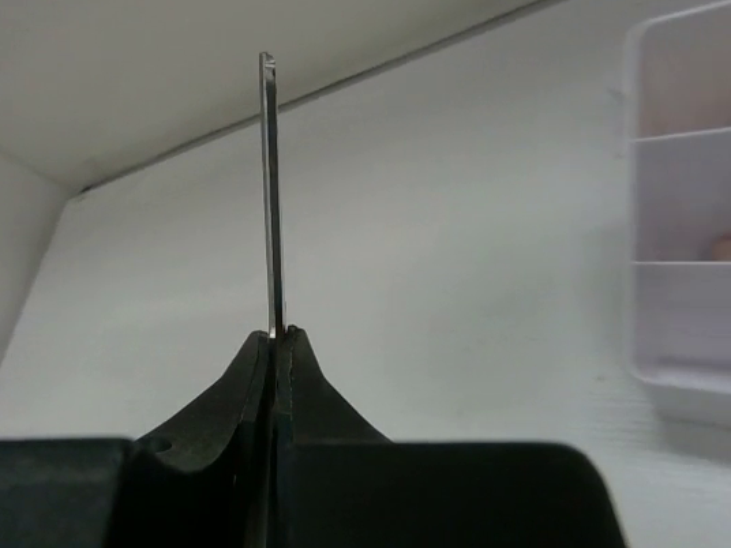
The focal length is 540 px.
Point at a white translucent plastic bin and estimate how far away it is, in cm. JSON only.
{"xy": [681, 53], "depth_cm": 23.9}
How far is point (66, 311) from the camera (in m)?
0.754
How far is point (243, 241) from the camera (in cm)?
56.8
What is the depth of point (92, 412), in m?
0.607
